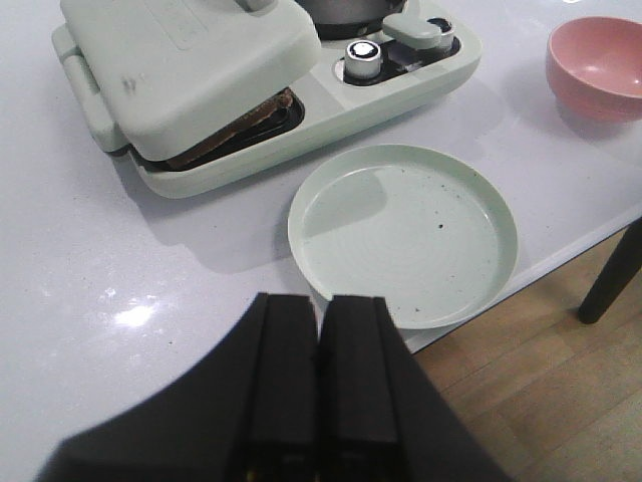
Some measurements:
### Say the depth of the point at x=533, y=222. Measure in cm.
42.7 centimeters.

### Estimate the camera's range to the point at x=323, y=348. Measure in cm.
10.0 centimeters.

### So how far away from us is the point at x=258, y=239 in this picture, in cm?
41.5 centimeters.

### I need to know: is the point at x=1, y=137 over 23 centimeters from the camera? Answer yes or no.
Yes.

